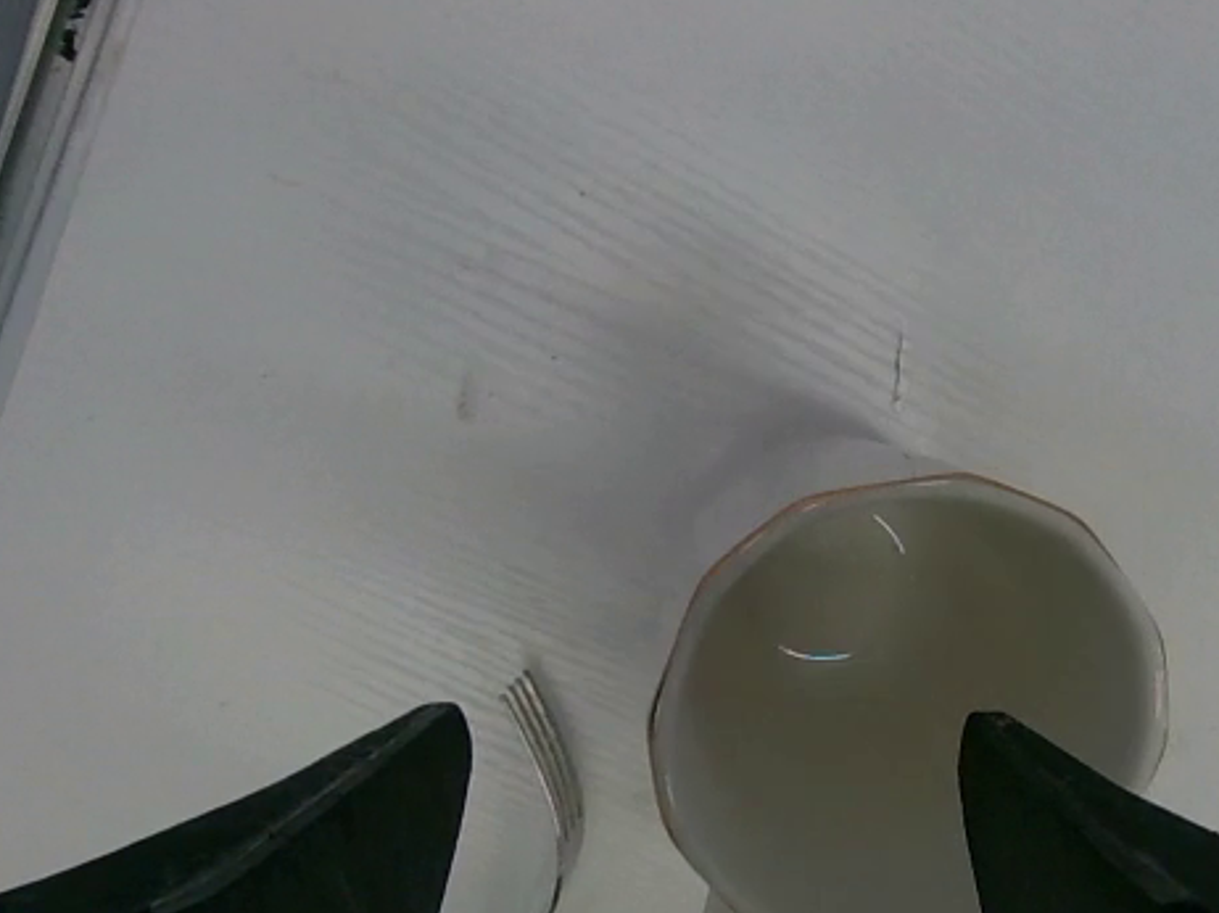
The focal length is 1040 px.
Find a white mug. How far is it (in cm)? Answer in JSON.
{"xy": [887, 595], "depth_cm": 26.9}
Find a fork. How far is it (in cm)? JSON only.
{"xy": [526, 703], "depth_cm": 27.4}
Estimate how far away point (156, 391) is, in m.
0.25
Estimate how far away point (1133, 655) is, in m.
0.17
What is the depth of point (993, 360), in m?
0.26
